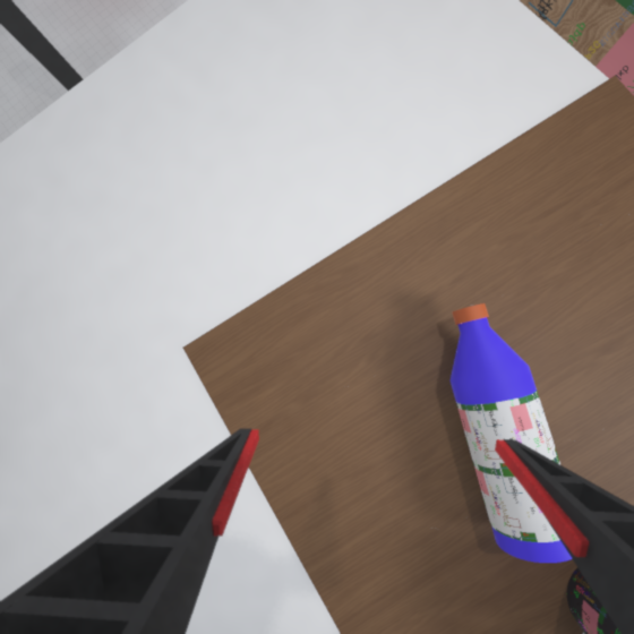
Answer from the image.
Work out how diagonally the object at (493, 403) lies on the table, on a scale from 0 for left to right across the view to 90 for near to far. Around 77 degrees.
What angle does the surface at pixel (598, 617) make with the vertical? Around 5 degrees.
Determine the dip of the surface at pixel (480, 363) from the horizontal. Around 39 degrees.
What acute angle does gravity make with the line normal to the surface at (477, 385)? Around 41 degrees.
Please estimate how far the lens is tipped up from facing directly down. Around 9 degrees.
